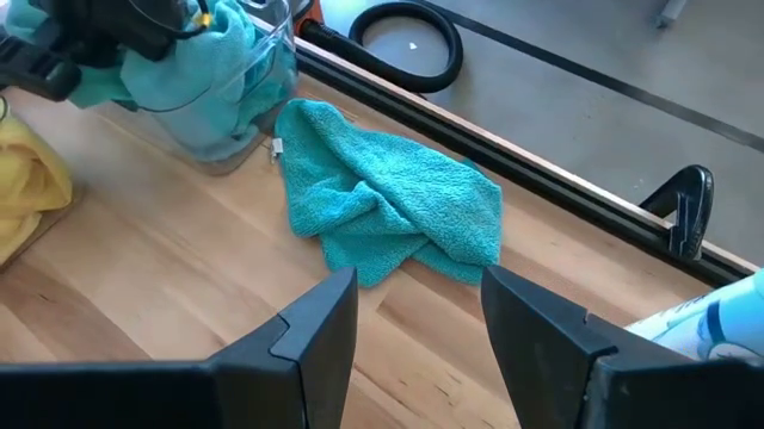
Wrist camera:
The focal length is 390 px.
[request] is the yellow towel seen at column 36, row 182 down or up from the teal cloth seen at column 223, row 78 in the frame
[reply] Down.
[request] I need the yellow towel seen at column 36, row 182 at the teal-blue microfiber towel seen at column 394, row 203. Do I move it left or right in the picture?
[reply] Right.
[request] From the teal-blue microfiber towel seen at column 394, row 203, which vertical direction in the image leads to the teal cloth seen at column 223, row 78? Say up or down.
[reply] Up.
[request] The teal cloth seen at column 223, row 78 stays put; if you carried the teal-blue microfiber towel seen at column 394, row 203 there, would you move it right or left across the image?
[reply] Left.
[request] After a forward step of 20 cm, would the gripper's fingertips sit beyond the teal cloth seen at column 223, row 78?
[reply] Nope.
